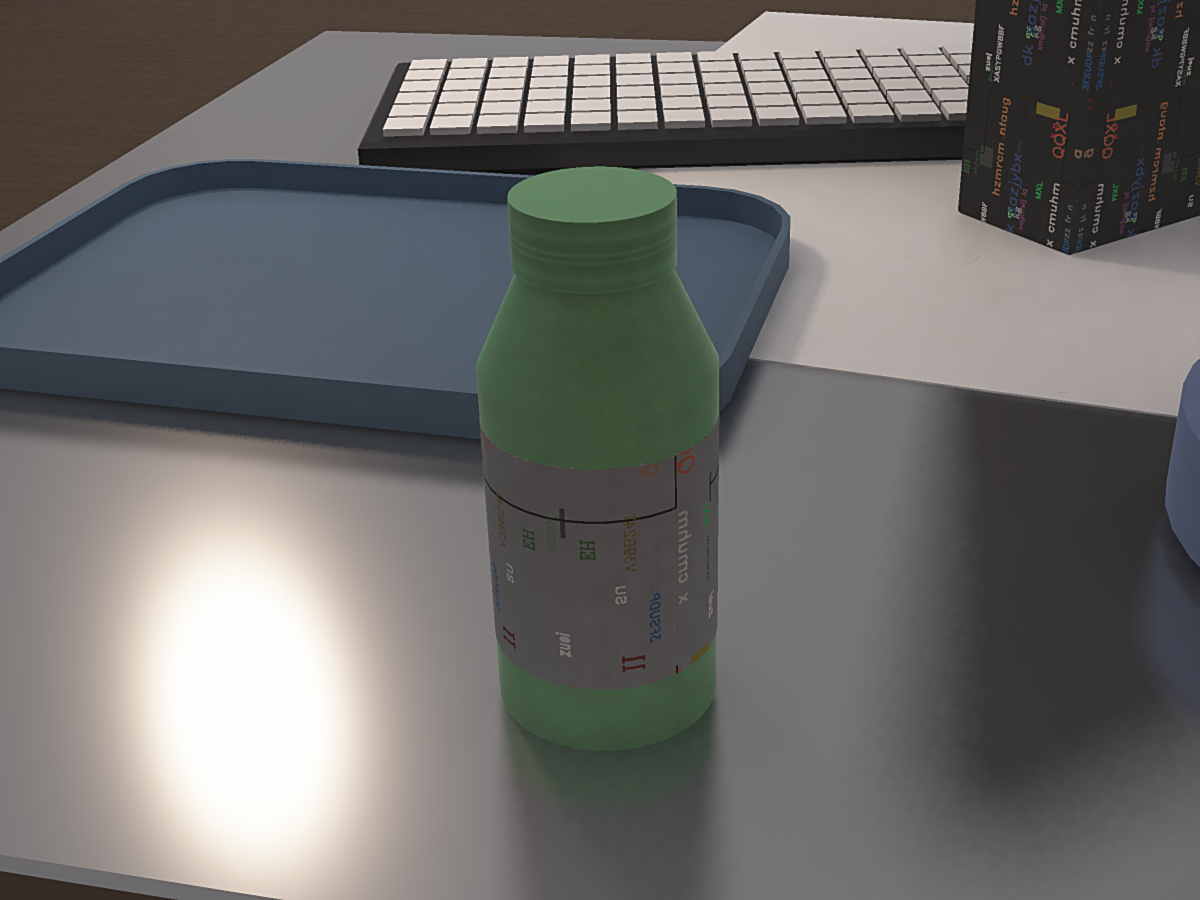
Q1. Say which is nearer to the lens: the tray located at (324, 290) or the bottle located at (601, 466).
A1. bottle

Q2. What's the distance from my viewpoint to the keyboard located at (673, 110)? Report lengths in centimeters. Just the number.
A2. 63.1

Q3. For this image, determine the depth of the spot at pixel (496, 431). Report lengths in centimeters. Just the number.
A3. 27.9

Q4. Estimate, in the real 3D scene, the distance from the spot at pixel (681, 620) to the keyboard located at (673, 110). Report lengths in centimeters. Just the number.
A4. 37.9

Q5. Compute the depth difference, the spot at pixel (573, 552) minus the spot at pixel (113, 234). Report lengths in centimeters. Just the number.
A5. -28.0

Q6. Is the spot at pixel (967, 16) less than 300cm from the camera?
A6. No

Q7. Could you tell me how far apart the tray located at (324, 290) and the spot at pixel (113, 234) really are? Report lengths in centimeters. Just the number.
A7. 10.5

